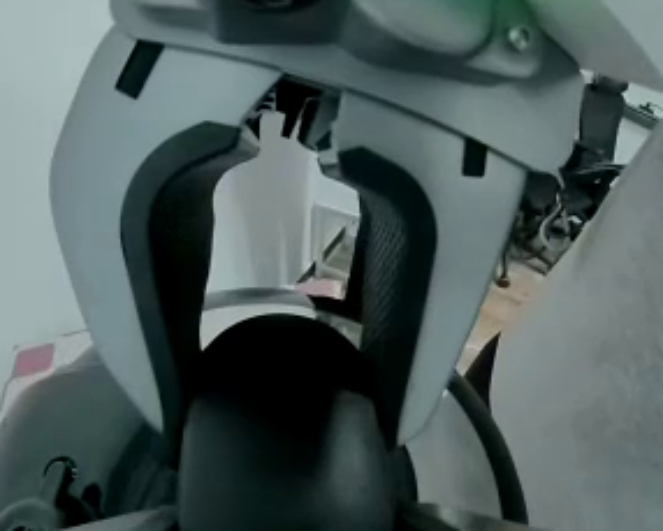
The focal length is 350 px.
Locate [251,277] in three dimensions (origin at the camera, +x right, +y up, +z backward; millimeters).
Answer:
(-276, -36, -1193)

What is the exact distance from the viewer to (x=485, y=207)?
102 millimetres

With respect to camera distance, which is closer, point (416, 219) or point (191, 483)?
point (191, 483)

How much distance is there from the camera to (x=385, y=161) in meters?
0.097

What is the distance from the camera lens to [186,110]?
0.286 feet

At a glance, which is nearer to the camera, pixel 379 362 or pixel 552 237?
pixel 379 362

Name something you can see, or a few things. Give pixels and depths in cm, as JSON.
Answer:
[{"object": "black knob", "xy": [288, 478], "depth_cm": 7.4}]

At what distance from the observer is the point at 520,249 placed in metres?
2.157

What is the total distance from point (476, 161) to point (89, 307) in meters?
0.125

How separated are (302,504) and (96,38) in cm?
72.5

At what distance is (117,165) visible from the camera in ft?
0.288

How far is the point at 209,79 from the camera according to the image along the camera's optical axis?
8.6cm

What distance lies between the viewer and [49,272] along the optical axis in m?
0.517

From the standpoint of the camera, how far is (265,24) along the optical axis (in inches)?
3.08

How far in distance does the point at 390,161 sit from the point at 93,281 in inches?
3.70

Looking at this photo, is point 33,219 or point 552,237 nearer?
point 33,219

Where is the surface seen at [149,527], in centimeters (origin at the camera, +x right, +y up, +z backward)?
(-3.9, -5.7, -5.6)

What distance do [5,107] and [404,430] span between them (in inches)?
25.35
